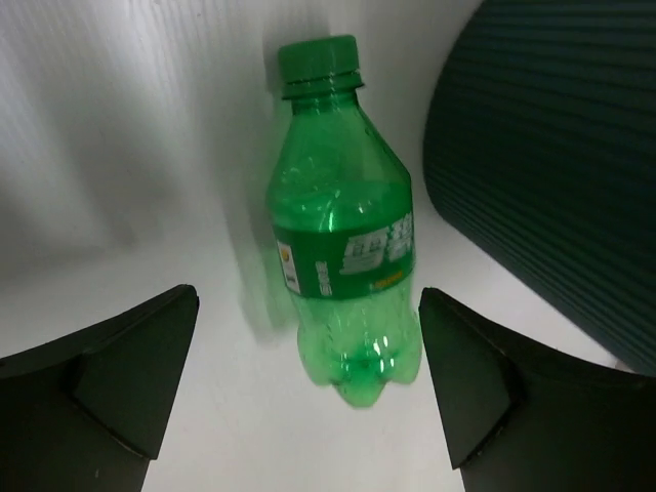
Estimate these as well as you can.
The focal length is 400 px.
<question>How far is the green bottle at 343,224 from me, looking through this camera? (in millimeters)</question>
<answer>149mm.</answer>
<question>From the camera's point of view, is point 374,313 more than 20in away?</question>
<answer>No.</answer>
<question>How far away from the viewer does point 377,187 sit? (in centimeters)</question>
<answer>15.2cm.</answer>
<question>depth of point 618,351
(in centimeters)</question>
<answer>15.0cm.</answer>
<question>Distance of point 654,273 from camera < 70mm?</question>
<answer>No.</answer>
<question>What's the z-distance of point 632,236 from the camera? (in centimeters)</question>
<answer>12.4cm.</answer>
